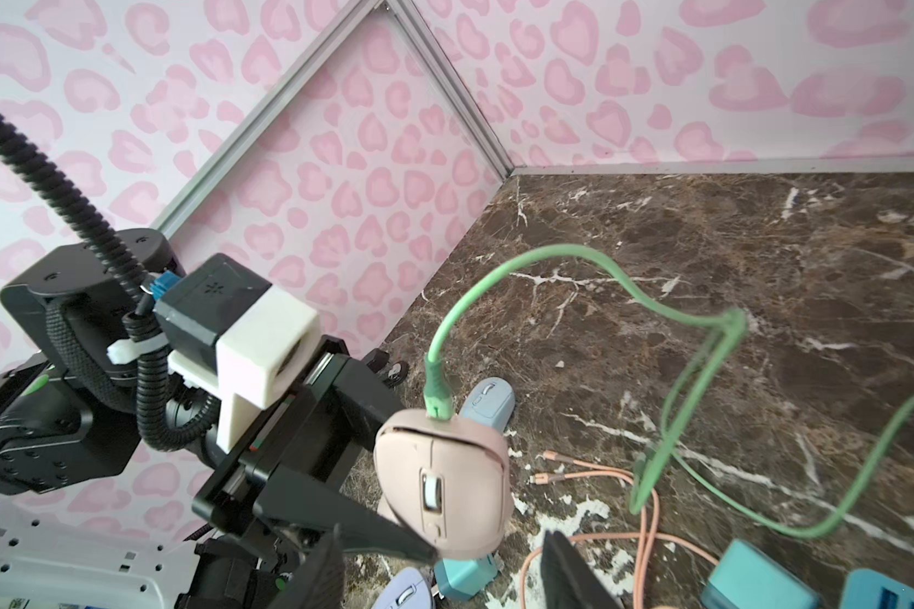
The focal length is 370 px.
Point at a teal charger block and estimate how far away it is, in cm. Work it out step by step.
Location: (462, 578)
Edge pixels: (436, 582), (495, 576)
Apparent size = sqrt((495 - 436)^2 + (582 - 576)^2) = 59 px
Real size ≈ 5.5 cm
Depth = focal length * real size / apparent size = 370 * 5.5 / 59 = 34.5 cm
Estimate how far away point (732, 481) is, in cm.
28.0
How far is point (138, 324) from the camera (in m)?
0.162
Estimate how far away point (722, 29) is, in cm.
36.8
